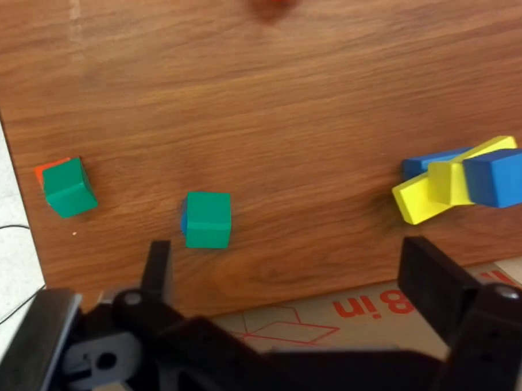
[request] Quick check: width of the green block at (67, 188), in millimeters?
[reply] Roughly 31 mm.
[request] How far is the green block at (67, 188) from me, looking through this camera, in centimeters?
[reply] I'd say 29.0 cm.
